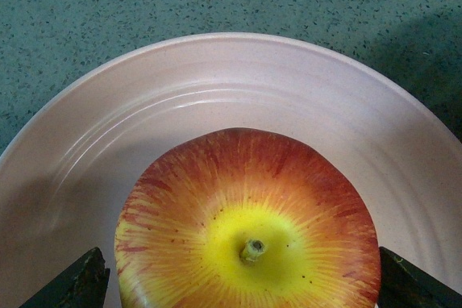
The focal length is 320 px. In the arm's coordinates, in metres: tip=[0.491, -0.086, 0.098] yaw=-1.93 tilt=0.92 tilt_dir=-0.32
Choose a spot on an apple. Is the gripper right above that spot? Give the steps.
Apple: at (248, 253)
Spot straight below the gripper: (231, 252)
Gap right in the picture ≈ 0.002 m
Gap up in the picture ≈ -0.006 m
Picture right, in the arm's axes = (cos(yaw), sin(yaw)) = (cos(-1.93), sin(-1.93)) = (-0.352, -0.936)
Picture up, in the arm's axes = (-sin(yaw), cos(yaw)) = (0.936, -0.352)
Move = gap right × picture right + gap up × picture up = 0.002 × (-0.352, -0.936) + (-0.006) × (0.936, -0.352) = (-0.006, 0.000) m
Target = tip + move = (0.491, -0.086) + (-0.006, 0.000) = (0.485, -0.086) m
Length of the move = √((-0.006)² + 0.000²) = 0.006 m
Lined up (within 0.02 m)? 0.006 < 0.02, so yes
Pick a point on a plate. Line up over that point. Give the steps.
Plate: at (67, 171)
Spot straight below the gripper: (231, 252)
Gap right in the picture ≈ -0.069 m
Gap up in the picture ≈ 0.039 m
Picture right, in the arm's axes = (cos(yaw), sin(yaw)) = (cos(-1.93), sin(-1.93)) = (-0.352, -0.936)
Picture up, in the arm's axes = (-sin(yaw), cos(yaw)) = (0.936, -0.352)
Move = gap right × picture right + gap up × picture up = -0.069 × (-0.352, -0.936) + 0.039 × (0.936, -0.352) = (0.061, 0.051) m
Target = tip + move = (0.491, -0.086) + (0.061, 0.051) = (0.552, -0.035) m
Length of the move = √(0.061² + 0.051²) = 0.080 m
Already lined up (within 0.02 m)? 0.080 ≥ 0.02, so no
